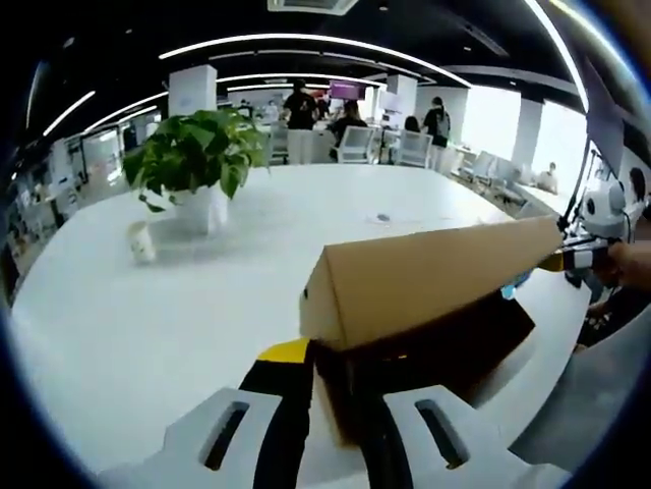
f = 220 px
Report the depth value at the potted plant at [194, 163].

approx. 338 mm

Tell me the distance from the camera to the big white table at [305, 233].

approx. 502 mm

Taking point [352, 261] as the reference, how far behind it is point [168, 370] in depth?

approx. 97 mm

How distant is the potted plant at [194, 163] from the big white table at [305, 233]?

approx. 296 mm

